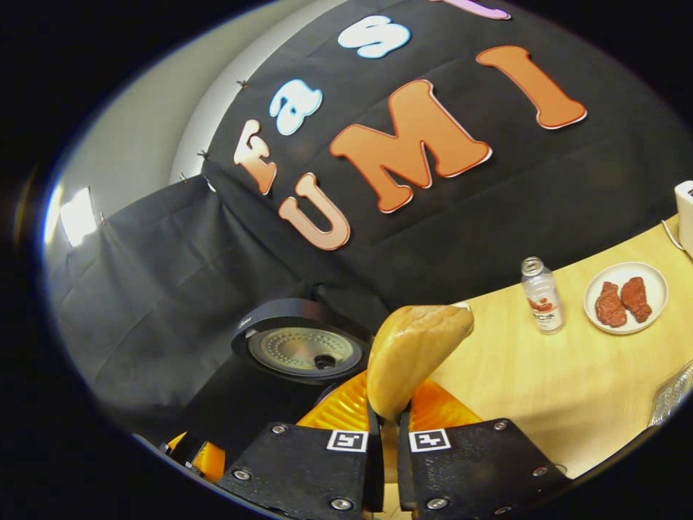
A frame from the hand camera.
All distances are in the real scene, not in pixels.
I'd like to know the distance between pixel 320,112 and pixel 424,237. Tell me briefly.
Estimated: 54.2 centimetres.
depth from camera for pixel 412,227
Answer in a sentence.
The camera is 64.4 centimetres from pixel 412,227.
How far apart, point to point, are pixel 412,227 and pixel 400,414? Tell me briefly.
About 61.3 centimetres apart.
